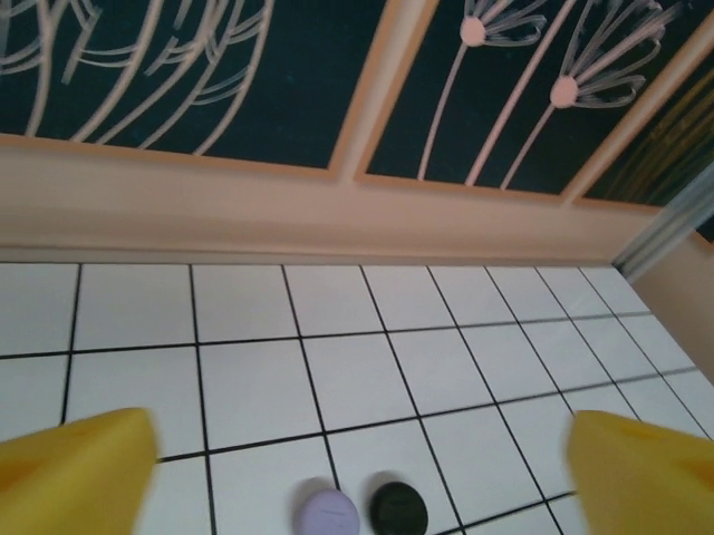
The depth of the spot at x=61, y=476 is 6.7 cm.
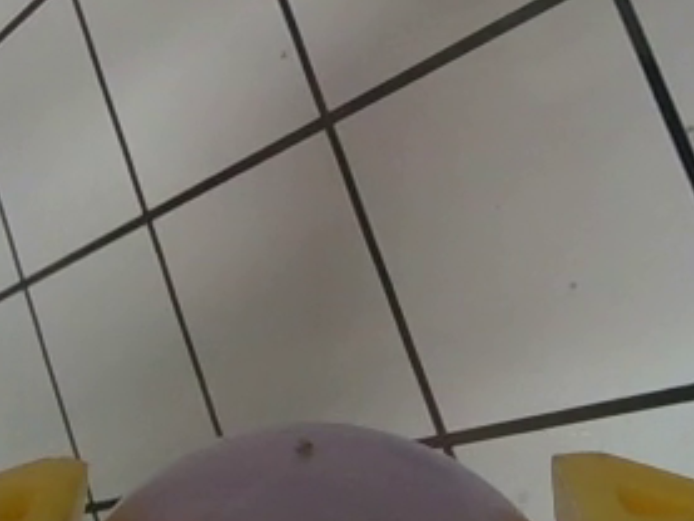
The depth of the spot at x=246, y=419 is 35.3 cm.
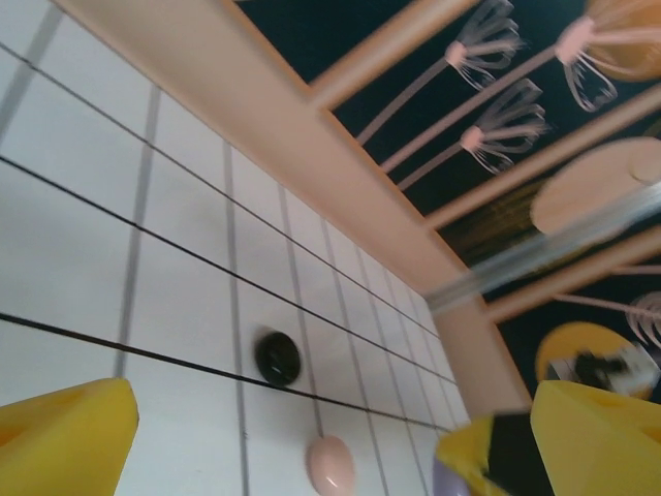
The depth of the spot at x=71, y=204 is 27.2 cm.
